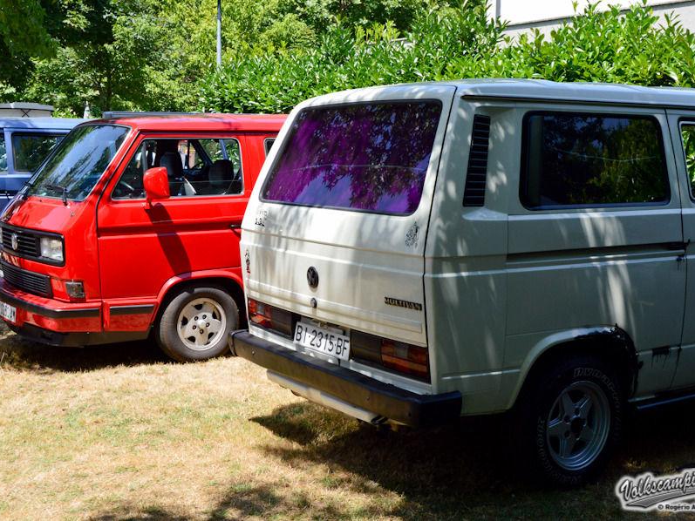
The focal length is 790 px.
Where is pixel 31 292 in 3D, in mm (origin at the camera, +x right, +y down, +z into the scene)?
(-2821, 284, 7001)

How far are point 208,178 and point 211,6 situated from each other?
38.5m

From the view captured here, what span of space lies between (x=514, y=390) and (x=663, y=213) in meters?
1.45

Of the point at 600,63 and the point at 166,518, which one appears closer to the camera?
the point at 166,518

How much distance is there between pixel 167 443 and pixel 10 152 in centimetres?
680

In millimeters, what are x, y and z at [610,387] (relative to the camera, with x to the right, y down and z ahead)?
(1500, 723, 4510)

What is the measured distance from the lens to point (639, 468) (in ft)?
16.0

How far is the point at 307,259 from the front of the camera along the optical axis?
15.2 feet

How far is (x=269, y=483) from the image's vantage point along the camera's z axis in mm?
4717

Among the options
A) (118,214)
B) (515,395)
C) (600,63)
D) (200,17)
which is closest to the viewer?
(515,395)

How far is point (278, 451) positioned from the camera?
524cm

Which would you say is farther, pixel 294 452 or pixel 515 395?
pixel 294 452

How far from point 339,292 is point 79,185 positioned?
3.59 meters

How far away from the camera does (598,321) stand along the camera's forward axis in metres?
4.37

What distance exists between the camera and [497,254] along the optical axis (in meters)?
4.01

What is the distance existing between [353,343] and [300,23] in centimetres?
3461

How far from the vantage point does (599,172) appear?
449cm

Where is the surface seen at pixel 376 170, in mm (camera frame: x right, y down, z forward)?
(161, -505, 4413)

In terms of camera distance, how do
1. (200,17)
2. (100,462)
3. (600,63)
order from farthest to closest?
(200,17), (600,63), (100,462)

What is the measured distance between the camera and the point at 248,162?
24.6ft

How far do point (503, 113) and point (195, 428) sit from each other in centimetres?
315

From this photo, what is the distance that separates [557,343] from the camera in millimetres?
4254
